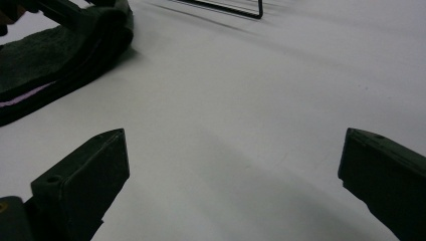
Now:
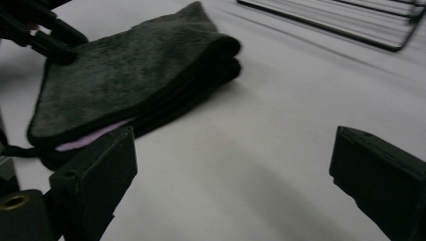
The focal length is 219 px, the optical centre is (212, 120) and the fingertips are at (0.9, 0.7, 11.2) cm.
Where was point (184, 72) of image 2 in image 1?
[88, 42]
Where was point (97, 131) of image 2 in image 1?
[26, 92]
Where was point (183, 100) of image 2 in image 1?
[93, 65]
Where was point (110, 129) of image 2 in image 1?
[36, 91]
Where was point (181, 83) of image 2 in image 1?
[89, 52]
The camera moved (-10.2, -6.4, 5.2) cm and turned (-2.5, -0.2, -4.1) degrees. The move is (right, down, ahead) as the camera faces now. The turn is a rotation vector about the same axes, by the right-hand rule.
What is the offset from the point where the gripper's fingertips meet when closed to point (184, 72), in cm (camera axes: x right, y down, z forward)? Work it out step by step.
Same point in image 1: (88, 42)
Lens distortion: small
Corrected for the turn = (88, 42) rotated by (2.5, 0.2, 4.1) degrees = (93, 22)
Parallax in x = 93 - 184 = -91 px
Pixels from centre = 93 - 212 = -119 px
Depth = (focal length · move right - pixels from centre · move ahead) / parallax = (219 · (-10.2) - (-119) · 5.2) / (-91) = (-2233.8 - (-618.8)) / (-91) = -1615 / (-91) = 17.7 cm
Right of the camera = (x - centre x) · depth / focal length = (184 - 212) · 17.7 / 219 = -2.3 cm
Down from the camera = (y - centre y) · depth / focal length = (72 - 120) · 17.7 / 219 = -3.9 cm
Offset = (right, down, depth) - fingertips = (-2.3, -3.9, 17.7) - (0.9, 0.7, 11.2) = (-3.2, -4.6, 6.5) cm
Between the fingers? no
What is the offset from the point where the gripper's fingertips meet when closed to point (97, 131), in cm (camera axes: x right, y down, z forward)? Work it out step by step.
Same point in image 1: (26, 92)
Lens distortion: small
Corrected for the turn = (26, 92) rotated by (2.5, 0.2, 4.1) degrees = (29, 69)
Parallax in x = 29 - 97 = -68 px
Pixels from centre = 29 - 212 = -183 px
Depth = (focal length · move right - pixels from centre · move ahead) / parallax = (219 · (-10.2) - (-183) · 5.2) / (-68) = (-2233.8 - (-951.6)) / (-68) = -1282.2 / (-68) = 18.9 cm
Right of the camera = (x - centre x) · depth / focal length = (97 - 212) · 18.9 / 219 = -9.9 cm
Down from the camera = (y - centre y) · depth / focal length = (131 - 120) · 18.9 / 219 = 0.9 cm
Offset = (right, down, depth) - fingertips = (-9.9, 0.9, 18.9) - (0.9, 0.7, 11.2) = (-10.8, 0.2, 7.7) cm
Between the fingers? no
